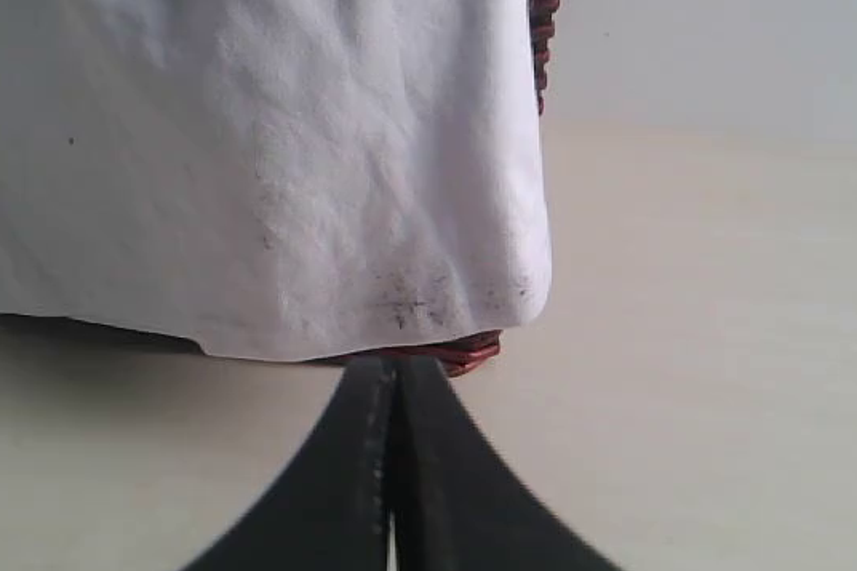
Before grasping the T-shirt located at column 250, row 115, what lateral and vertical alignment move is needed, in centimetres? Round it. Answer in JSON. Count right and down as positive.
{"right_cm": -4, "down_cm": 0}
